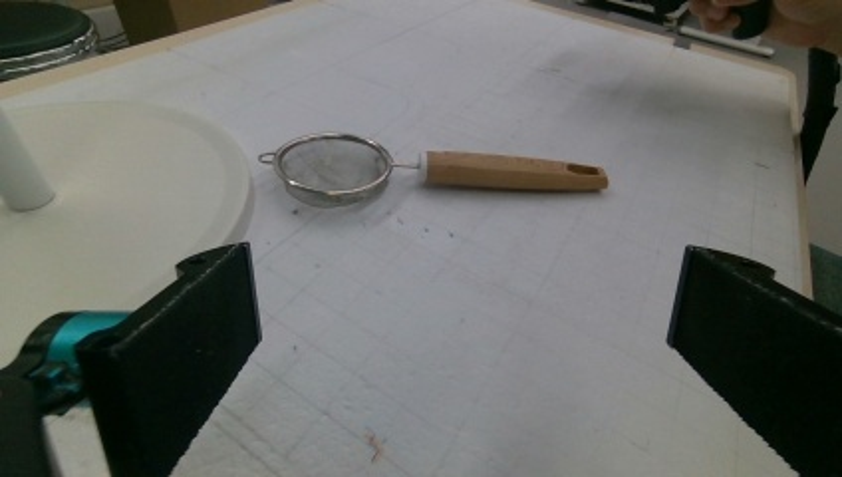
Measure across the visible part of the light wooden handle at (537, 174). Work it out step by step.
Physical size: about 11.9 cm
Edges: (428, 167), (607, 179)
Size in pixels = sqrt((607 - 428)^2 + (179 - 167)^2) = 179 px
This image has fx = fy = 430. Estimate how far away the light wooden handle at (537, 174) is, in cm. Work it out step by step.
Distance from the camera = focal length * physical size / size in pixels = 430 * 11.9 / 179 = 28.6 cm
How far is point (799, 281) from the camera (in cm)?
24.8
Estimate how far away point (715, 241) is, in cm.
26.6
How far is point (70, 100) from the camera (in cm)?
31.0
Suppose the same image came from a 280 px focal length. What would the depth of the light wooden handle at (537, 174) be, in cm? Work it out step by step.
Distance from the camera = focal length * physical size / size in pixels = 280 * 11.9 / 179 = 18.6 cm
